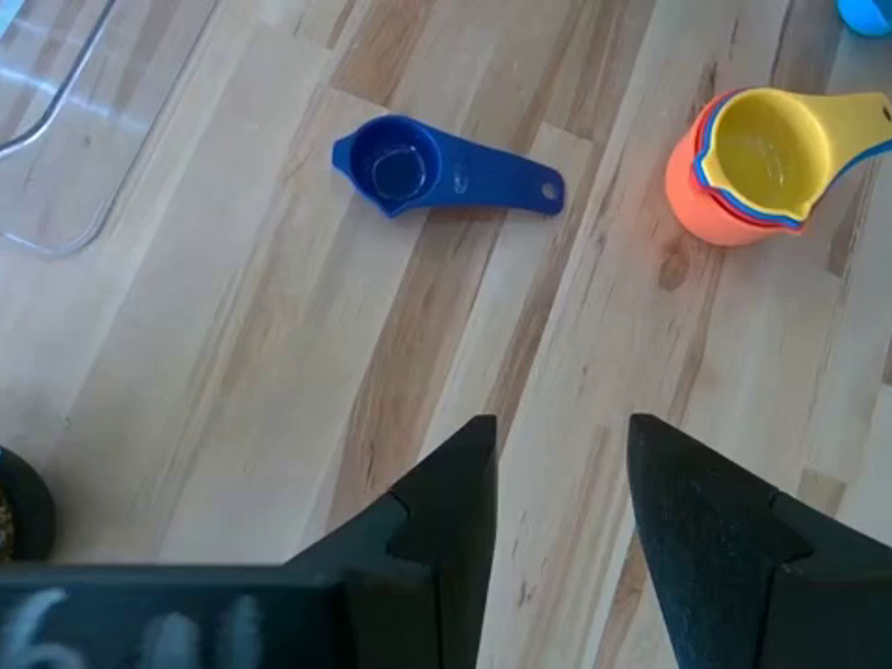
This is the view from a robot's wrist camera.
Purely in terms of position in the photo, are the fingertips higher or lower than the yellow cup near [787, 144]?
lower
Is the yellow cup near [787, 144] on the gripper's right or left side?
right
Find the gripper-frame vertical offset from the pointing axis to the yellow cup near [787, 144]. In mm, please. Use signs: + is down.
-44
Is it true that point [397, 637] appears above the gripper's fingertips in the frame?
no
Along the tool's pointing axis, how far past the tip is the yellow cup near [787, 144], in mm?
261
